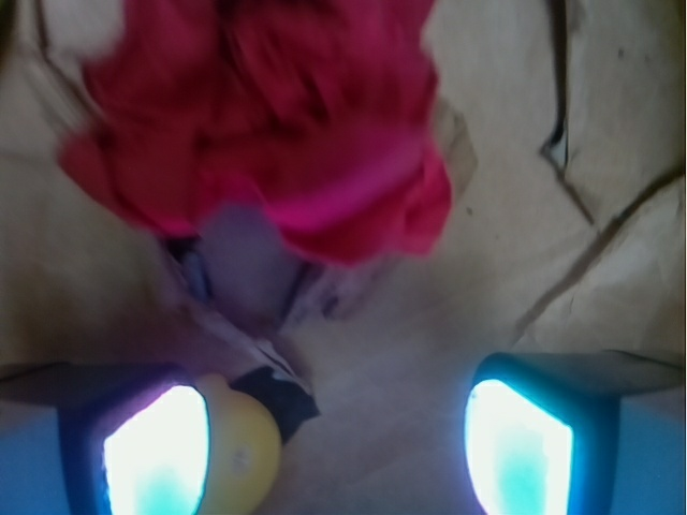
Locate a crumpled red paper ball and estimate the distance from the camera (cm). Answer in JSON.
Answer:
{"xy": [269, 141], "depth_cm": 4.6}

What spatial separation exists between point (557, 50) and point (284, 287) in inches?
3.63

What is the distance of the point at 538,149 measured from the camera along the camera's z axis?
0.093 metres

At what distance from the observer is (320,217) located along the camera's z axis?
1.80 inches

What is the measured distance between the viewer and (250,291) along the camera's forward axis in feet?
0.296

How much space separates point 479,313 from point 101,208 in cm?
10.3

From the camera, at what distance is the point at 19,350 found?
8.2 centimetres

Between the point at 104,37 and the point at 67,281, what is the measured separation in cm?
5.3

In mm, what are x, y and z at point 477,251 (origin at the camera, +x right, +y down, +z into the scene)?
(43, -3, 100)

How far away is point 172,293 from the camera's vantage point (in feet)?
0.260

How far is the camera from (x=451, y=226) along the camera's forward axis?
0.316 ft

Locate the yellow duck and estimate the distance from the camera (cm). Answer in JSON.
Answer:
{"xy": [242, 452], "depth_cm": 8.4}

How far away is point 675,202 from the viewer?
0.305ft

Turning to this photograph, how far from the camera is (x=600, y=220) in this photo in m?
0.102

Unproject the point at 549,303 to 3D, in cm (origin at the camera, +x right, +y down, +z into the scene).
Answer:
(6.8, 1.3, 10.5)

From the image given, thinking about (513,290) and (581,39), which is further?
(513,290)

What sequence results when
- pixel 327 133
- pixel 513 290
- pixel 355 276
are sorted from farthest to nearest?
pixel 513 290, pixel 355 276, pixel 327 133

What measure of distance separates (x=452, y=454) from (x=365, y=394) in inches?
1.16

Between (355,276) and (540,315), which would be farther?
(540,315)
